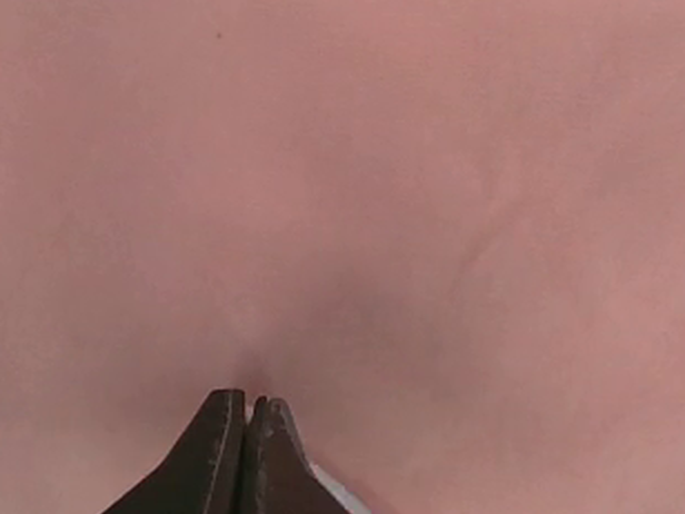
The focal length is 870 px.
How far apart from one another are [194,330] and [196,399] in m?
0.013

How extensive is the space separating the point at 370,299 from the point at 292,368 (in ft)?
0.061

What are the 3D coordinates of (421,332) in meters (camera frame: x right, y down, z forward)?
(0.013, 0.013, 0.147)

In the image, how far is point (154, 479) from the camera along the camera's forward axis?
10.1cm

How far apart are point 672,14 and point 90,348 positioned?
0.108 meters

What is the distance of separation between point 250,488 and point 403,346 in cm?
5.4

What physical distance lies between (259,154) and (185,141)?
12 millimetres

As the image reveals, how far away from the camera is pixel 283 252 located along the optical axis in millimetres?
144

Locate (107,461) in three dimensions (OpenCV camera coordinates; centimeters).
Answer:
(-4.3, 3.7, 15.5)

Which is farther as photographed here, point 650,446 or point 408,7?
point 650,446

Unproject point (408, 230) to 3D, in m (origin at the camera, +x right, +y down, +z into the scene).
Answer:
(0.011, -0.004, 0.142)

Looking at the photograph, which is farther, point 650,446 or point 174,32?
point 650,446

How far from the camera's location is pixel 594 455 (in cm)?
15.4

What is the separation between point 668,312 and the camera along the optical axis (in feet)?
0.480

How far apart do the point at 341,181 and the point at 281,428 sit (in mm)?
42

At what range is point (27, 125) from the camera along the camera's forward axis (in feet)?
0.450

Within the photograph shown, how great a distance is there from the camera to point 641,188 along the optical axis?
14.0 cm

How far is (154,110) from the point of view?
137 millimetres

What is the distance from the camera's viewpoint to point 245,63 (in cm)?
13.5

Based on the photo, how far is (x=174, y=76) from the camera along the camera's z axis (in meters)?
0.136
